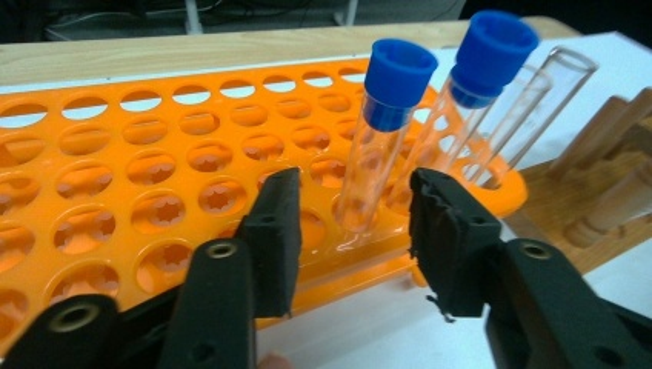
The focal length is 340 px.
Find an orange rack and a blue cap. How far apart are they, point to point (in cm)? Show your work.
Orange rack: at (139, 159), depth: about 13.3 cm
Blue cap: at (502, 40), depth: about 7.8 cm
Gap in the image plane: about 11.9 cm
Depth gap = 13.3 - 7.8 = 5.5 cm
Distance = sqrt(gap in the image plane^2 + depth gap^2) = sqrt(11.9^2 + 5.5^2) = 13.1 cm
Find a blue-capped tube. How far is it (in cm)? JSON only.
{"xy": [402, 63], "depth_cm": 8.3}
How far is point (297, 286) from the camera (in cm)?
11.4
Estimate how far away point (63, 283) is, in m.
0.100
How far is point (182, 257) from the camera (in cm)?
11.3
